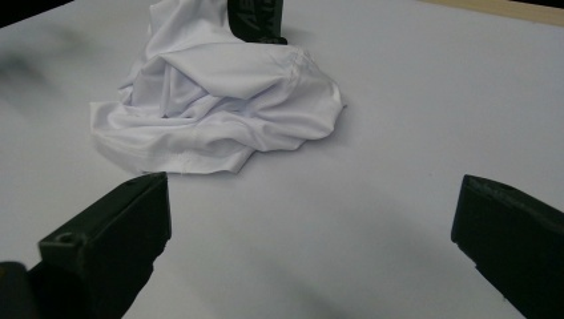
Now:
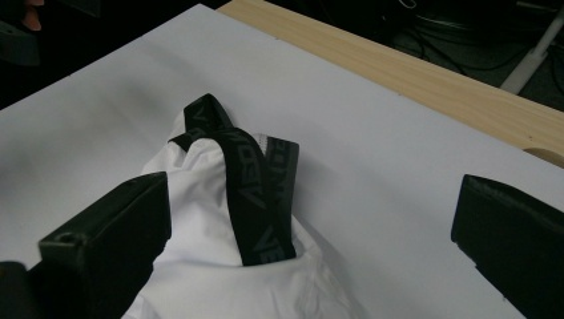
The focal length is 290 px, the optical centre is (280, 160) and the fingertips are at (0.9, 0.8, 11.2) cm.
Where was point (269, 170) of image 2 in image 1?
[261, 9]
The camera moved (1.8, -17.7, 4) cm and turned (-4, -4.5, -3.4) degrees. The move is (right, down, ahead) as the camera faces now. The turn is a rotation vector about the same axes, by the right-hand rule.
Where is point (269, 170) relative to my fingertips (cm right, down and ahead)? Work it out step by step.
Match in image 1: (261, 9)
Lens distortion: small
Without the rotation = (261, 9) rotated by (4, 4.5, 3.4) degrees = (293, -18)
Parallax in y = -18 - 170 = -188 px
Pixels from centre = -18 - 160 = -178 px
Depth = (focal length * move down - pixels from centre * move ahead) / parallax = (290 * (-17.7) - (-178) * 4) / (-188) = (-5133 - (-712)) / (-188) = -4421 / (-188) = 23.5 cm
Right of the camera = (x - centre x) * depth / focal length = (269 - 280) * 23.5 / 290 = -0.9 cm
Down from the camera = (y - centre y) * depth / focal length = (170 - 160) * 23.5 / 290 = 0.8 cm
Offset = (right, down, depth) - fingertips = (-0.9, 0.8, 23.5) - (0.9, 0.8, 11.2) = (-1.8, 0.0, 12.3) cm
Between the fingers? no
